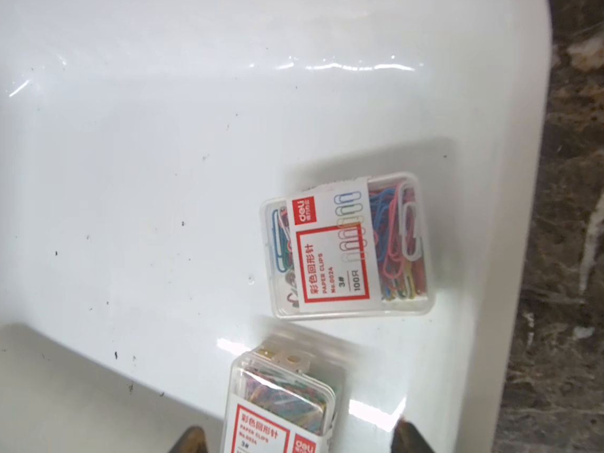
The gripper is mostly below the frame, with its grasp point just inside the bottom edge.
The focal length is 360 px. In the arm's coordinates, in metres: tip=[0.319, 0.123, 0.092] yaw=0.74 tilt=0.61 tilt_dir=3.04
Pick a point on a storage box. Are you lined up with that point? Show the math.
Storage box: at (67, 177)
Spot straight below the gripper: (371, 357)
Error right in the picture ~ -0.210 m
Error up in the picture ~ 0.089 m
Picture right, in the arm's axes = (cos(yaw), sin(yaw)) = (cos(0.74), sin(0.74)) = (0.738, 0.674)
Picture up, in the arm's axes = (-sin(yaw), cos(yaw)) = (-0.674, 0.738)
Move = error right * picture right + error up * picture up = -0.210 * (0.738, 0.674) + 0.089 * (-0.674, 0.738) = (-0.215, -0.076) m
Goal = tip + move = (0.319, 0.123) + (-0.215, -0.076) = (0.104, 0.047) m
Distance to move = sqrt((-0.215)**2 + (-0.076)**2) = 0.228 m
Lined up (within 0.02 m)? 0.228 >= 0.02, so no
